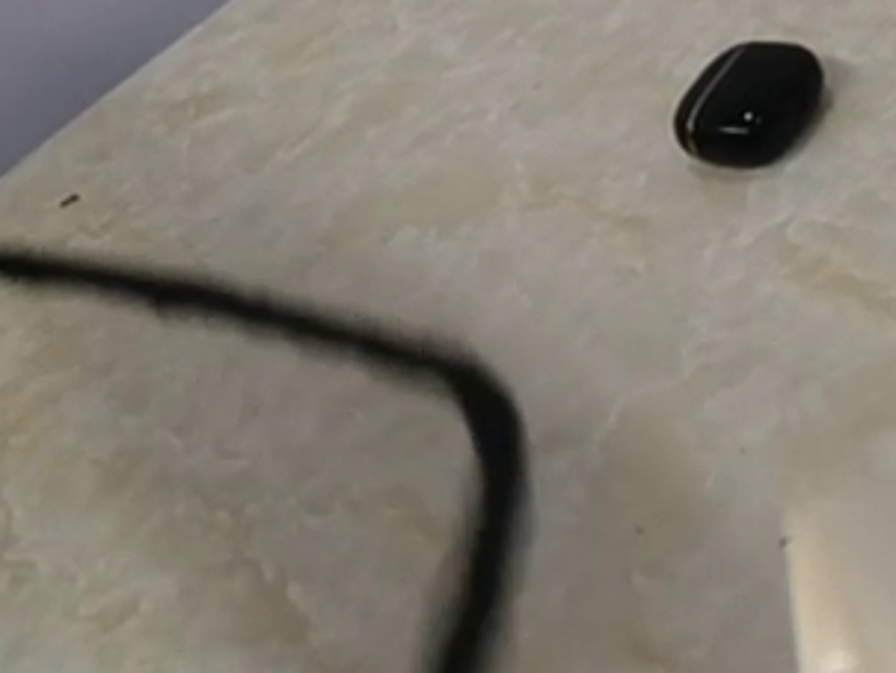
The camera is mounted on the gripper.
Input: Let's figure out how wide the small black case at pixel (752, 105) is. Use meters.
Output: Maybe 0.055 meters.
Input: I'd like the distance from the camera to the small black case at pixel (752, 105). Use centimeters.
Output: 50.7 centimeters.
